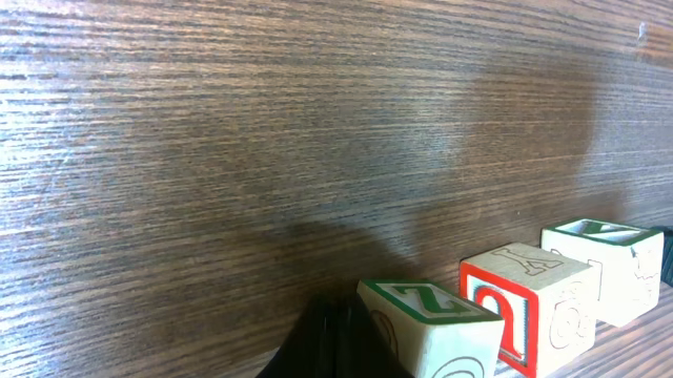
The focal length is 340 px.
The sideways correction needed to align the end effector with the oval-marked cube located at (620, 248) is 99 mm to the right.
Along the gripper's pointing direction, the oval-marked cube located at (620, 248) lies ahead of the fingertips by 26 mm.
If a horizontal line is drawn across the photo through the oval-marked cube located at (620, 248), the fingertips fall below it.
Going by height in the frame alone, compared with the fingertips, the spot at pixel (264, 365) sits lower.
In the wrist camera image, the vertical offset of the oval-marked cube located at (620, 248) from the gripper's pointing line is 2 mm up.
